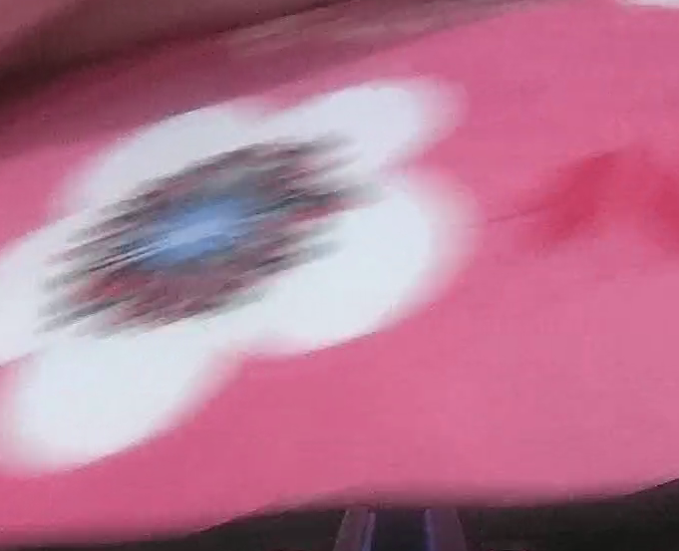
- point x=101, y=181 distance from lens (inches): 15.2
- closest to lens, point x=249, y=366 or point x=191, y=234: point x=249, y=366
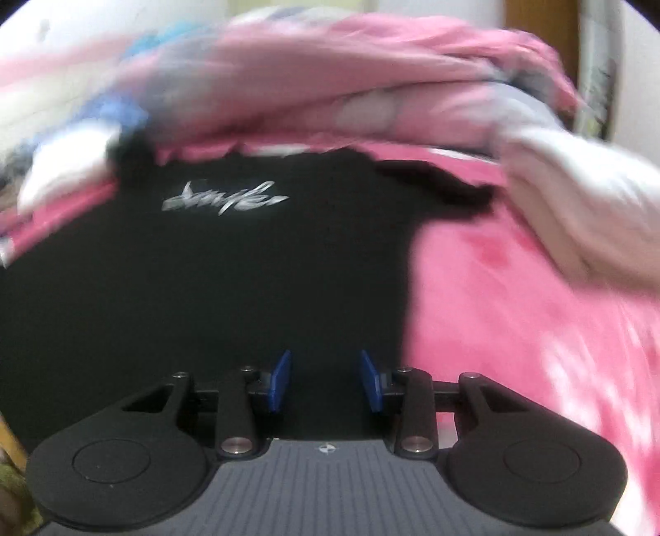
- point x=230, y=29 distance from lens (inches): 17.7
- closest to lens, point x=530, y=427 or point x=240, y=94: point x=530, y=427
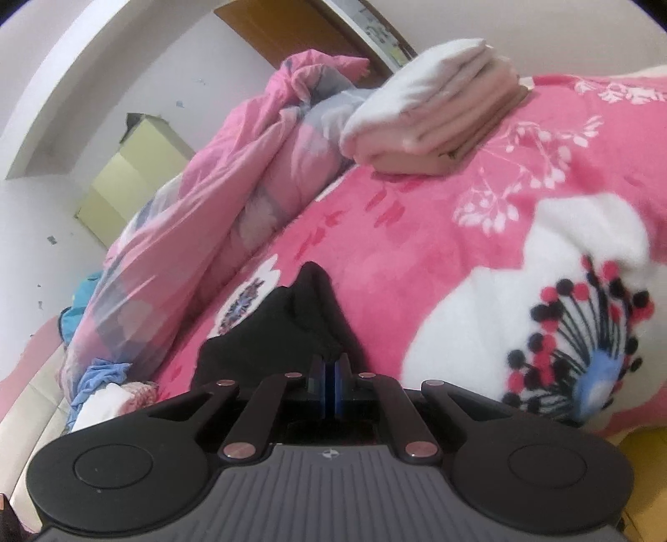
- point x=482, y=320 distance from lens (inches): 6.5
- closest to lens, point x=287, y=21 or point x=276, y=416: point x=276, y=416
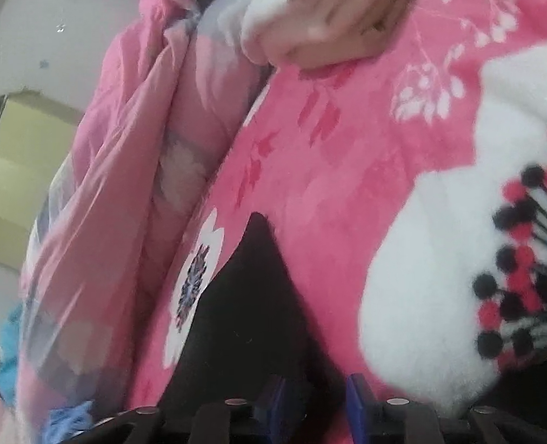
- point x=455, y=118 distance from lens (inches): 7.7
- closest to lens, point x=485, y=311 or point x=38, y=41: point x=485, y=311
